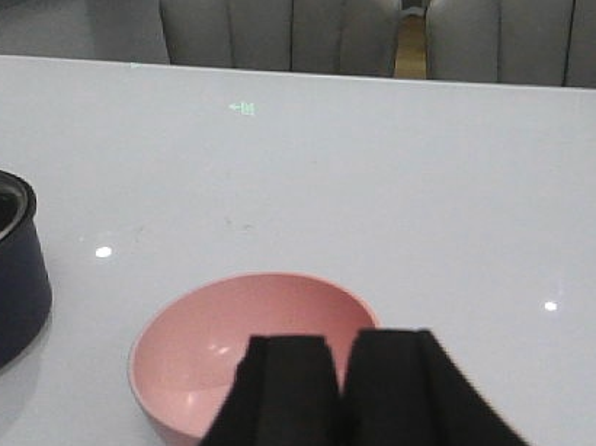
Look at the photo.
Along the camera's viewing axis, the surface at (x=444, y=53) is 1214 mm out.
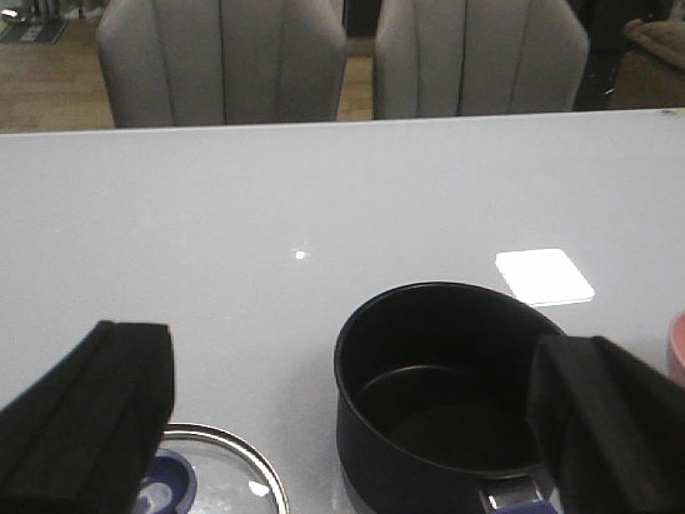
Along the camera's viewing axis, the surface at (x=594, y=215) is 746 mm out.
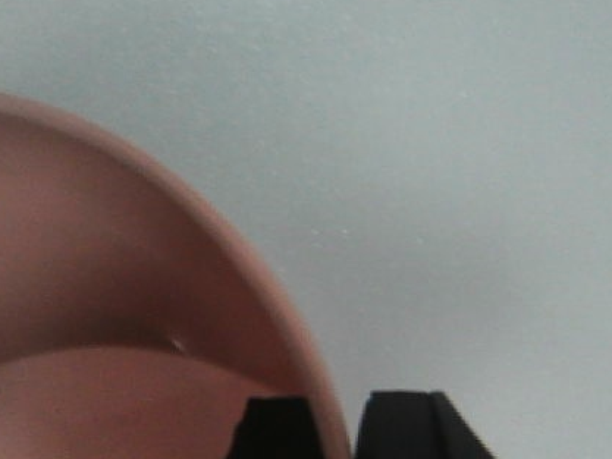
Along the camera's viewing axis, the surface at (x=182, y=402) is 158 mm out.
